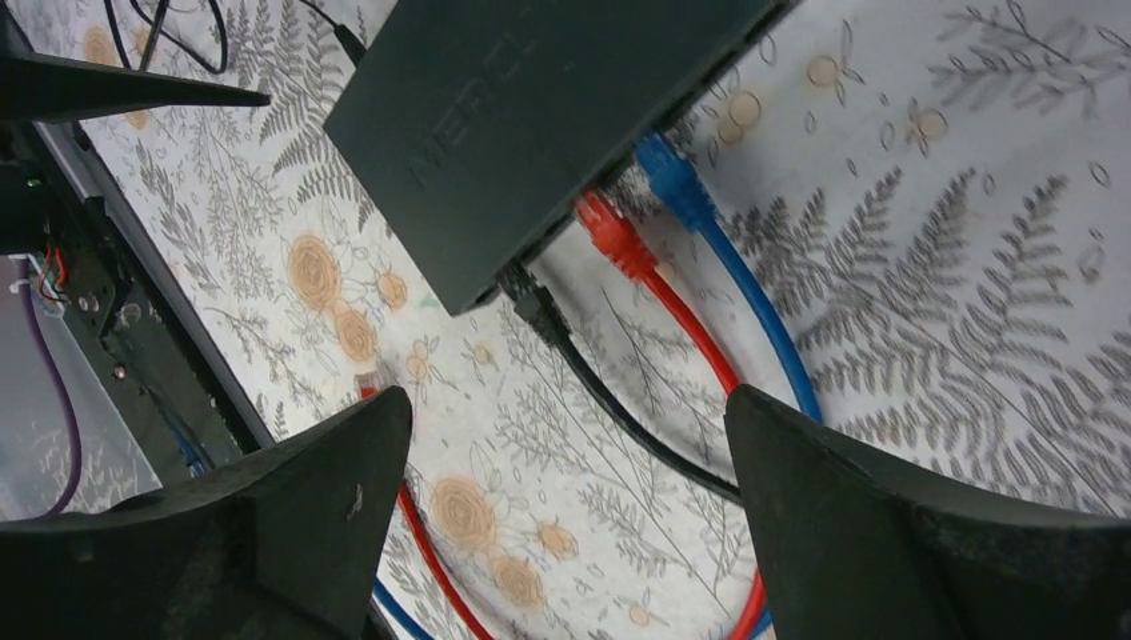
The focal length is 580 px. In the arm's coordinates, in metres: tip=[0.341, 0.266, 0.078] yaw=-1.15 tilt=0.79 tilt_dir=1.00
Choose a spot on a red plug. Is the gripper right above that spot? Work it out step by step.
Red plug: at (618, 243)
Spot straight below the gripper: (668, 334)
Gap right in the picture ≈ -0.013 m
Gap up in the picture ≈ 0.034 m
Picture right, in the arm's axes = (cos(yaw), sin(yaw)) = (cos(-1.15), sin(-1.15)) = (0.408, -0.913)
Picture up, in the arm's axes = (-sin(yaw), cos(yaw)) = (0.913, 0.408)
Move = gap right × picture right + gap up × picture up = -0.013 × (0.408, -0.913) + 0.034 × (0.913, 0.408) = (0.026, 0.026) m
Goal = tip + move = (0.341, 0.266) + (0.026, 0.026) = (0.367, 0.292) m
Distance to move = √(0.026² + 0.026²) = 0.037 m
Lined up (within 0.02 m)? 0.037 ≥ 0.02, so no
